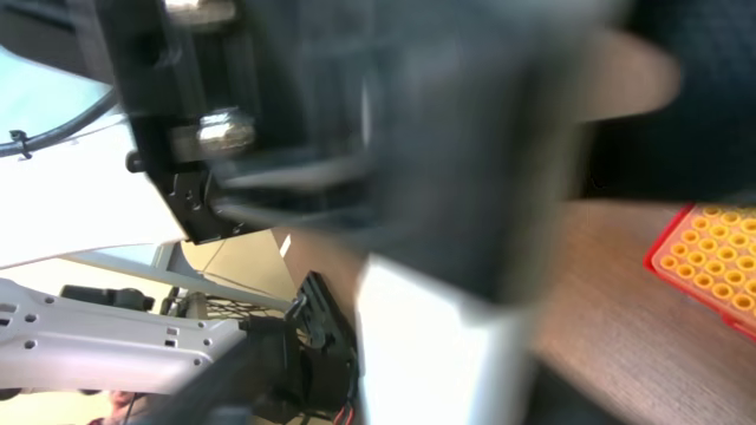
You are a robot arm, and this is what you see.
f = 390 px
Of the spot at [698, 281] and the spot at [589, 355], the spot at [589, 355] is lower.
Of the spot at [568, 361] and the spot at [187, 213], the spot at [568, 361] is lower.
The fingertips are 254 mm off the table.
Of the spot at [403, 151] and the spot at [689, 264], the spot at [689, 264] is lower.
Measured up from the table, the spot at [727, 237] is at 58 mm.
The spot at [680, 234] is 58 mm above the table.
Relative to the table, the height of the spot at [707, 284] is 57 mm.
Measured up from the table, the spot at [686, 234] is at 58 mm.
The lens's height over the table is 321 mm.
